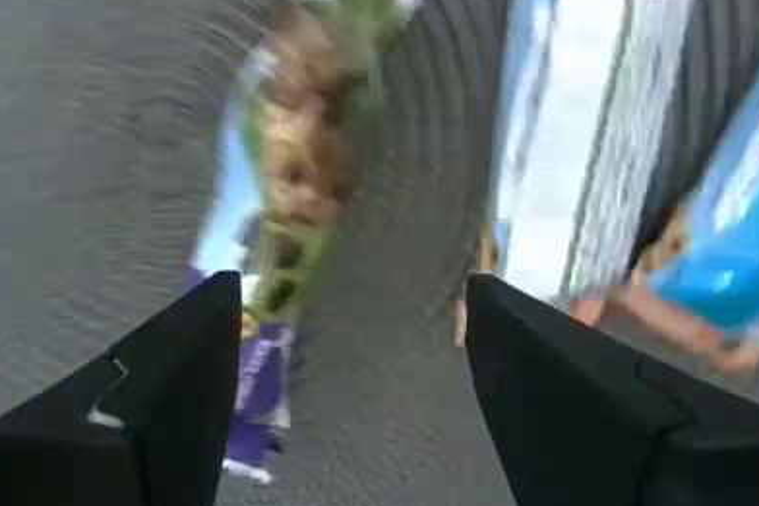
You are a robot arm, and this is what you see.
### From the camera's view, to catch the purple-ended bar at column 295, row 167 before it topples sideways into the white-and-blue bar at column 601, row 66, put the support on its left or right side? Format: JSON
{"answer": "right"}

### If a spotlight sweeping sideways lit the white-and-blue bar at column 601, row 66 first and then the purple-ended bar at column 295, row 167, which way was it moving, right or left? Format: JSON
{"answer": "left"}

